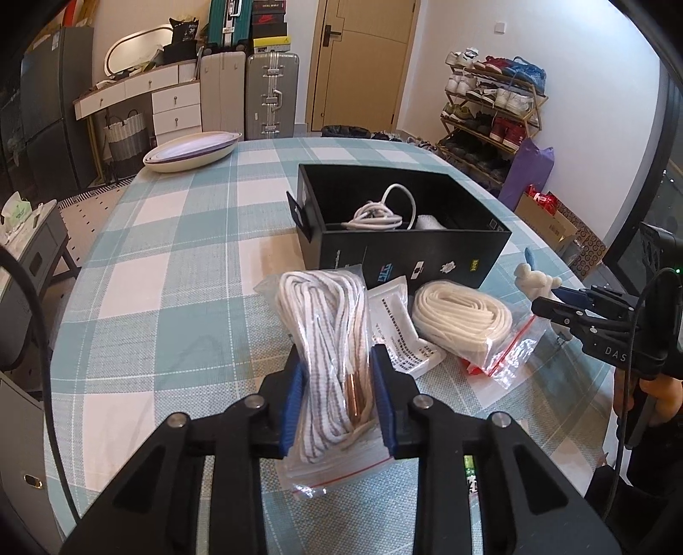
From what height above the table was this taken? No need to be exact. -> 17 centimetres
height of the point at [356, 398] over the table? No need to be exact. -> 5 centimetres
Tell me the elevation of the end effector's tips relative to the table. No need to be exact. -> 5 centimetres
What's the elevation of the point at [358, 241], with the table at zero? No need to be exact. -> 7 centimetres
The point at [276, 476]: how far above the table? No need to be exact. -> 0 centimetres
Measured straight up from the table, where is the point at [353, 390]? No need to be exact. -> 5 centimetres
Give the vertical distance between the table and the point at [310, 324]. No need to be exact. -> 7 centimetres
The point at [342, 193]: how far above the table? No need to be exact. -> 4 centimetres
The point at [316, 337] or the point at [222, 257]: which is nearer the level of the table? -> the point at [222, 257]
